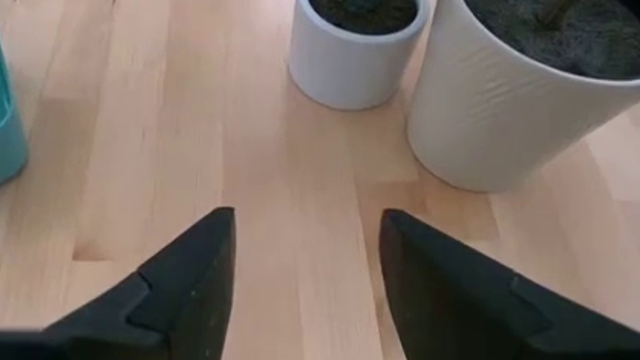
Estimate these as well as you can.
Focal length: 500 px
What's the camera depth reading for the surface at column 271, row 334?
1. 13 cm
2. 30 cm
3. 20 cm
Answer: 2. 30 cm
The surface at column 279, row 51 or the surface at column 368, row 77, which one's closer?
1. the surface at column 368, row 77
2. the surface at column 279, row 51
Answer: 1. the surface at column 368, row 77
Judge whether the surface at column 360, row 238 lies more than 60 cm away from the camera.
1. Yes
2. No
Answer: 2. No
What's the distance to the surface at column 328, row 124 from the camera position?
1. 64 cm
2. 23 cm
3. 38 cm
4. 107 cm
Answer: 3. 38 cm
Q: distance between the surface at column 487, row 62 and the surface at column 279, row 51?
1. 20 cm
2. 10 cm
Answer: 1. 20 cm
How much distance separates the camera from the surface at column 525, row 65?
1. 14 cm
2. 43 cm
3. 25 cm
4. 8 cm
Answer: 3. 25 cm
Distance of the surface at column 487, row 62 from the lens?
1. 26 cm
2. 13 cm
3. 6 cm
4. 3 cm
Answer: 1. 26 cm
